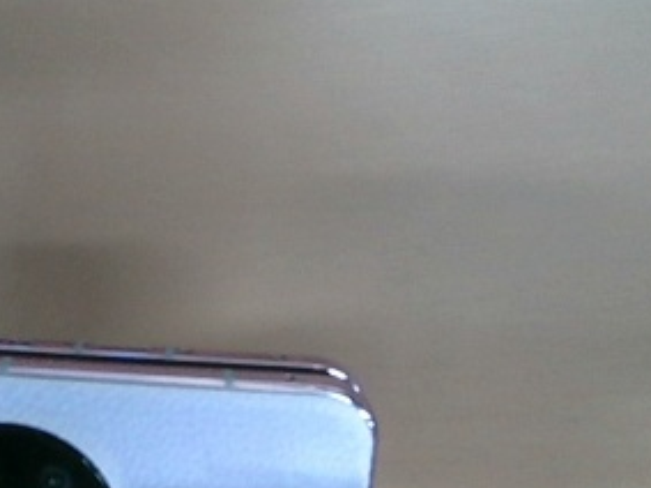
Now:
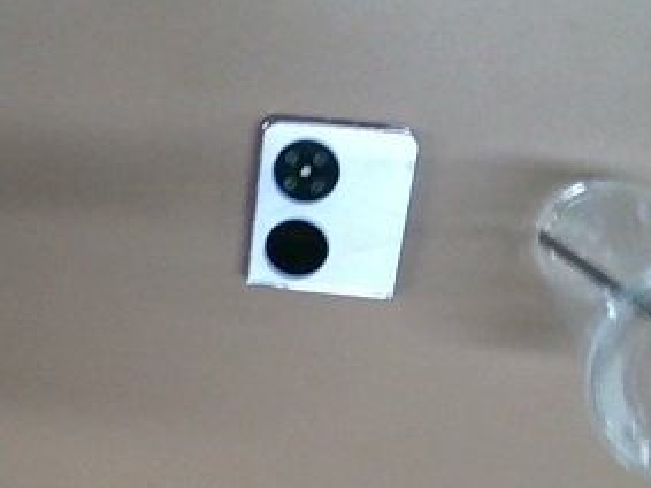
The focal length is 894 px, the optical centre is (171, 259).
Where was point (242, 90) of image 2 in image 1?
[460, 268]
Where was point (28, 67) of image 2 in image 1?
[54, 304]
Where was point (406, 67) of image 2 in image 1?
out of view
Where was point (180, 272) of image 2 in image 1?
out of view
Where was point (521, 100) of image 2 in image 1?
out of view
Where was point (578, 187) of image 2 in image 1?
out of view
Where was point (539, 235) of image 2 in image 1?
out of view
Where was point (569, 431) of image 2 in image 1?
out of view
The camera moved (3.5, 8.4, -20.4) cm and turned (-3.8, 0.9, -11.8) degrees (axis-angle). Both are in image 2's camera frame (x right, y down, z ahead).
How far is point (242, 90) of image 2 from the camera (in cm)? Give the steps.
In image 1: (460, 268)
Lens distortion: small
With the camera's turn undone = (460, 268) rotated by (3.8, -0.9, 11.8) degrees = (443, 266)
Shift in x = 443 - 242 = 201 px
Pixels from centre = 443 - 171 = 272 px
Depth = (focal length * move right - pixels from centre * move ahead) / shift = (894 * 3.5 - 272 * (-20.4)) / 201 = (3129 - (-5548.8)) / 201 = 8677.8 / 201 = 43.2 cm
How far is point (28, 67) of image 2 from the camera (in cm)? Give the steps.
In image 1: (54, 304)
Lens distortion: small
With the camera's turn undone = (54, 304) rotated by (3.8, -0.9, 11.8) degrees = (39, 219)
Shift in y = 219 - 67 = 152 px
Pixels from centre = 219 - 259 = -40 px
Depth = (focal length * move down - pixels from centre * move ahead) / shift = (894 * 8.4 - (-40) * (-20.4)) / 152 = (7509.6 - 816) / 152 = 6693.6 / 152 = 44.0 cm
